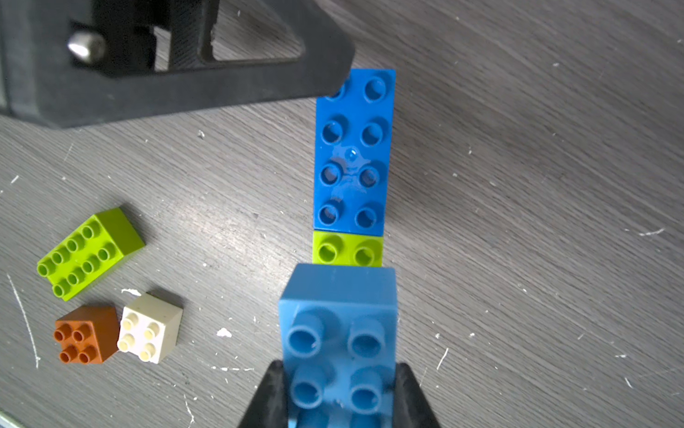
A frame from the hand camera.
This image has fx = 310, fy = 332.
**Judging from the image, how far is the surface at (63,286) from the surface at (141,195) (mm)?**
76 mm.

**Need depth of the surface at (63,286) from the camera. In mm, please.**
219 mm.

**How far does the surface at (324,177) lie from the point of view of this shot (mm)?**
106 mm.

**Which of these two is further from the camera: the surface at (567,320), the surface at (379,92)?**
The surface at (567,320).

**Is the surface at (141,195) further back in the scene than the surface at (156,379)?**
No.

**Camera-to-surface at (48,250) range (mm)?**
244 mm.

